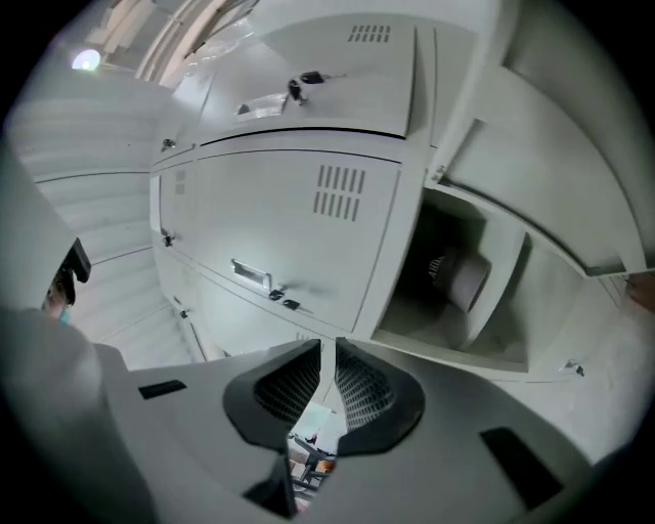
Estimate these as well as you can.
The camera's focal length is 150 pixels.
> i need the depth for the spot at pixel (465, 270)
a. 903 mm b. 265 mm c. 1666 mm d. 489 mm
b. 265 mm
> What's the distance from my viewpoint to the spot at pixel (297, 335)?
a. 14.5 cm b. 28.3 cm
b. 28.3 cm
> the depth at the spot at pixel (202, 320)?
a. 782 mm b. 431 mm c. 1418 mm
b. 431 mm
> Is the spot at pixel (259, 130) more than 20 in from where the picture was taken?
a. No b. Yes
a. No
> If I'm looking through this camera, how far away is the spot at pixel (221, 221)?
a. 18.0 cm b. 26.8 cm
b. 26.8 cm
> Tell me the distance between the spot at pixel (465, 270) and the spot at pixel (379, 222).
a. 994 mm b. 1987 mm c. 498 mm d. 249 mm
d. 249 mm
